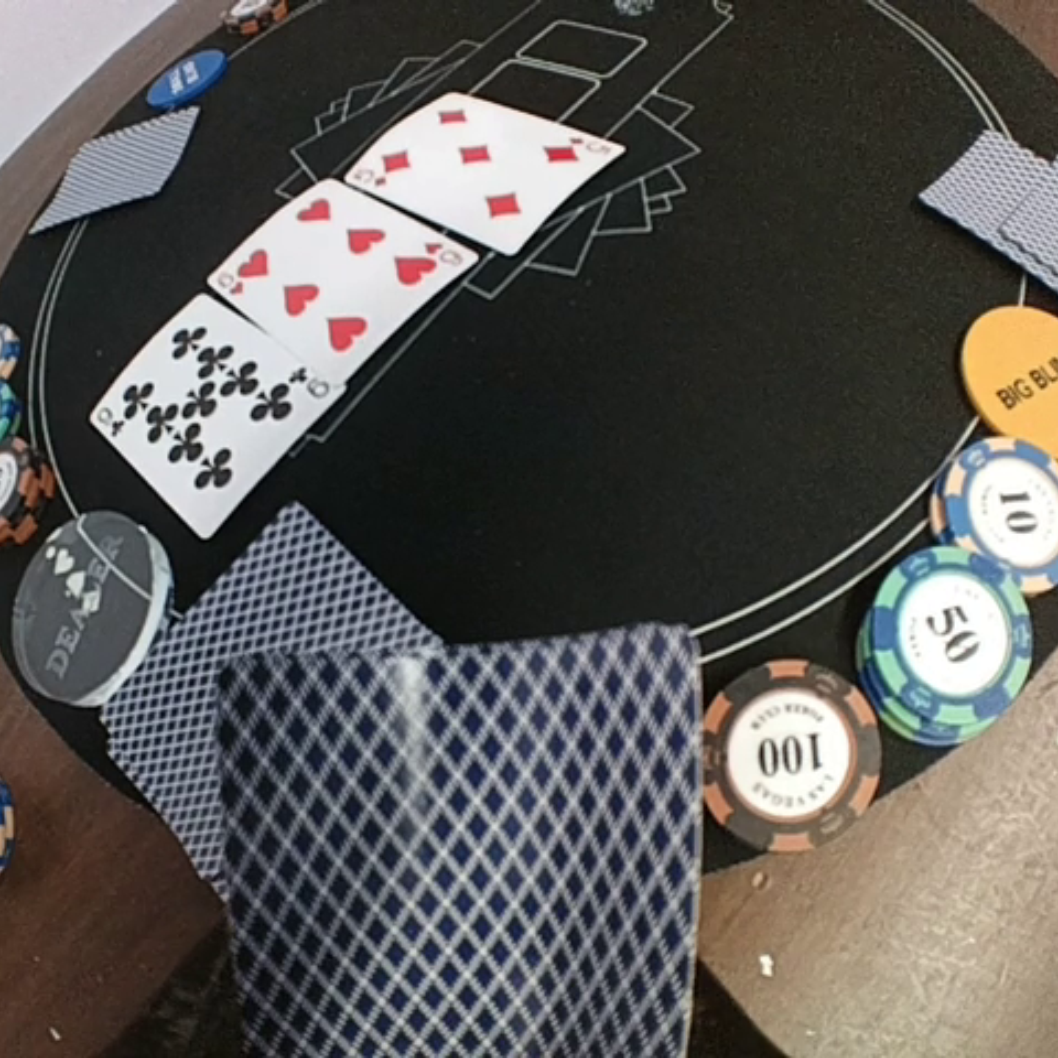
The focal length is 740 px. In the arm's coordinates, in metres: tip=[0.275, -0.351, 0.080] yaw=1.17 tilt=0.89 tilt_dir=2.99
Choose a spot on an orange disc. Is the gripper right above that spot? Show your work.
Orange disc: pixel (1041, 386)
Spot straight below the gripper: (444, 935)
Error right in the image ≈ 0.147 m
Error up in the image ≈ 0.111 m
Image right, in the arm's axes = (cos(yaw), sin(yaw)) = (cos(1.17), sin(1.17)) = (0.390, 0.921)
Image up, in the arm's axes = (-sin(yaw), cos(yaw)) = (-0.921, 0.390)
Move = error right · image right + error up · image up = 0.147 · (0.390, 0.921) + 0.111 · (-0.921, 0.390) = (-0.045, 0.179) m
Target = tip + move = (0.275, -0.351) + (-0.045, 0.179) = (0.230, -0.172) m
Distance to move = √((-0.045)² + 0.179²) = 0.185 m
Lined up (within 0.02 m)? 0.185 ≥ 0.02, so no
